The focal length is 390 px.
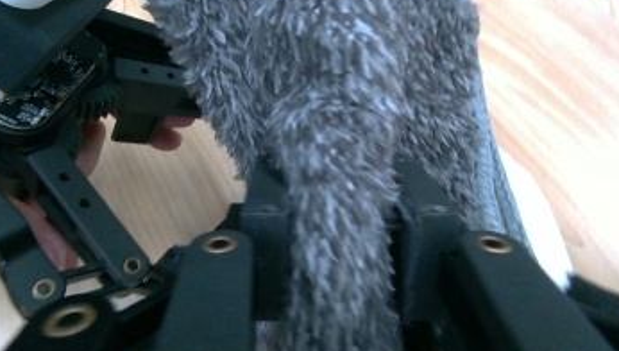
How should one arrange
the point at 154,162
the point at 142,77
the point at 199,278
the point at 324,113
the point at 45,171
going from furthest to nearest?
the point at 154,162 > the point at 142,77 > the point at 45,171 > the point at 324,113 > the point at 199,278

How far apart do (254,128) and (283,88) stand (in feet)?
0.041

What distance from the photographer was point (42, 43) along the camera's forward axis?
90mm

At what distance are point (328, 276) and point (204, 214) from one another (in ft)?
0.569

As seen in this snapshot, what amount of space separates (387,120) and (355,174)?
15mm

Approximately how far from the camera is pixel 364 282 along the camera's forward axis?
2.91 inches

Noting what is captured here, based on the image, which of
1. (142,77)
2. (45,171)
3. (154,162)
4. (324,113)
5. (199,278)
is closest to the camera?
(199,278)

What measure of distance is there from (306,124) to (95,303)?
51mm

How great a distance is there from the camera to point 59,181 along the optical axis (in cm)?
10.9

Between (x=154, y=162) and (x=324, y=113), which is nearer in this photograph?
(x=324, y=113)

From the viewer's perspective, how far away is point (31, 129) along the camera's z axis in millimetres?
108

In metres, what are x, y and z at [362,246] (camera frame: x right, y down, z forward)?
(0.010, 0.013, 0.075)

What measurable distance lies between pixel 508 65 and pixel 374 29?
24.0 cm

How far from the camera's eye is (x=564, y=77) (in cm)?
27.6

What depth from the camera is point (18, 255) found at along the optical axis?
9.8 cm

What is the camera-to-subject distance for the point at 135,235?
228 mm

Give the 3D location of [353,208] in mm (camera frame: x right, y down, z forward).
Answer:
(9, 6, 77)

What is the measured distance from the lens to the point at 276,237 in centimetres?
7.6

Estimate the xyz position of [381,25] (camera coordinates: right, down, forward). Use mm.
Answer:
(16, -33, 85)

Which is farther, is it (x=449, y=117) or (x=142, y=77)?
(x=142, y=77)

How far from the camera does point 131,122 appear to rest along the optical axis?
169 millimetres

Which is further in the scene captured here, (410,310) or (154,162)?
(154,162)

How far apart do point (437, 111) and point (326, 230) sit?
69 mm
